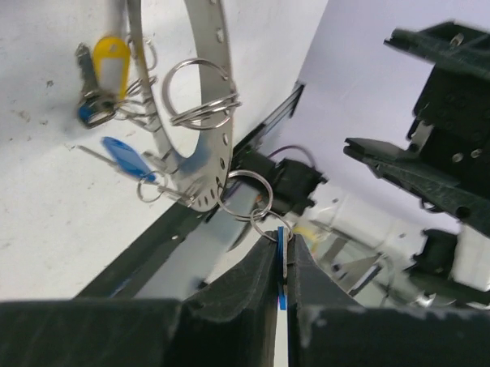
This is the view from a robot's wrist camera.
If we moved the yellow tag at pixel (110, 50) instead of the camera, which way sideways would it need to go to be horizontally centred in the photo?
A) left
B) right
=> B)
Is it left or right that the blue tag at pixel (125, 155) needs to move in order to be horizontally centred in the image?
A) right
B) left
=> A)
If the robot picked up the blue tag at pixel (125, 155) and carried it over to the yellow tag at pixel (110, 50), would it move up or down in the image?
A) down
B) up
=> B)
